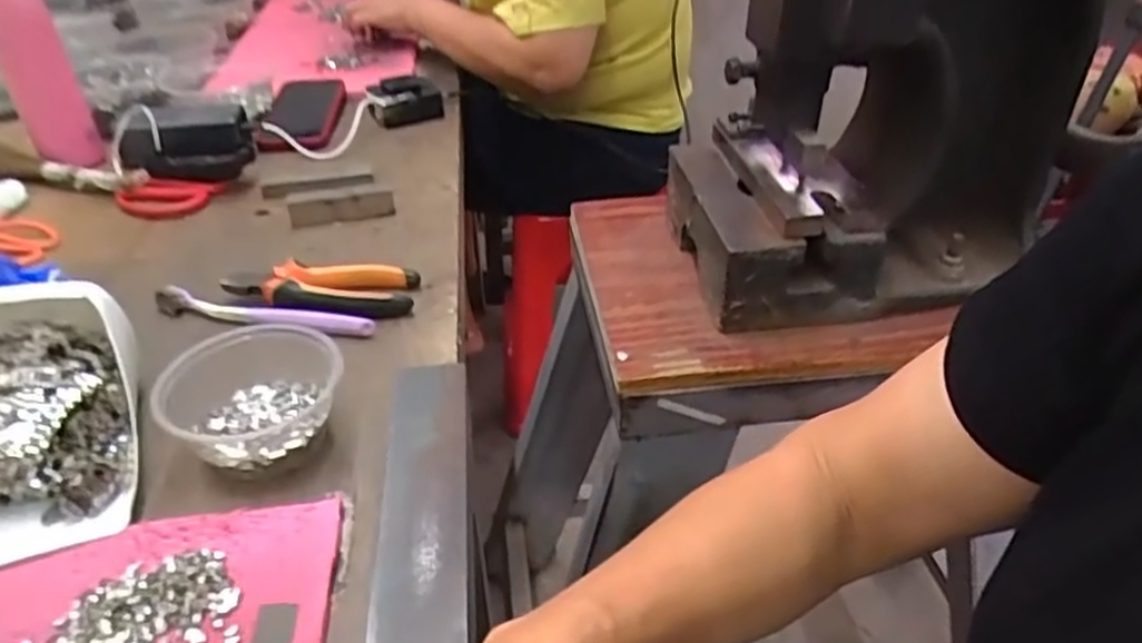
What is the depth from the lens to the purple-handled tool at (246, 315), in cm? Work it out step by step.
Edge pixels: (155, 298), (375, 324)
Real size across the line of sight ≈ 17.1 cm
Size in pixels = √((375 - 155)² + (324 - 298)²) = 222 px
Focal length ≈ 770 px
Depth = focal length × real size / size in pixels = 770 × 17.1 / 222 = 59.3 cm
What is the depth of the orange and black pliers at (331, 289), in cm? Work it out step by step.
Edge pixels: (223, 278), (418, 288)
Real size across the line of sight ≈ 15.3 cm
Size in pixels = √((418 - 223)² + (288 - 278)²) = 195 px
Depth = focal length × real size / size in pixels = 770 × 15.3 / 195 = 60.4 cm
